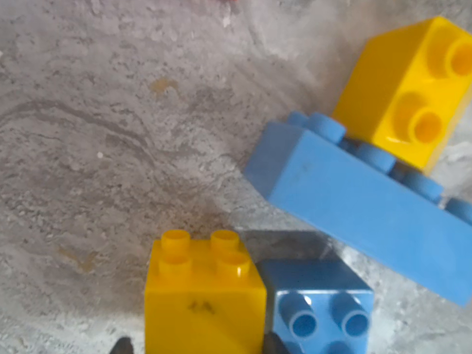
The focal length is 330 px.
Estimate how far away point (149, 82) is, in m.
0.105
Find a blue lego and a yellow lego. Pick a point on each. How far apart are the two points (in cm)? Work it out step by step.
Blue lego: pixel (325, 321), depth ≈ 10.3 cm
Yellow lego: pixel (202, 347), depth ≈ 8.7 cm
Difference in the image plane ≈ 3.9 cm
Depth difference = 10.3 - 8.7 = 1.6 cm
Straight-line distance = sqrt(difference in the image plane^2 + depth difference^2) = sqrt(3.9^2 + 1.6^2) = 4.2 cm
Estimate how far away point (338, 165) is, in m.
0.081
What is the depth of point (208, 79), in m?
0.106
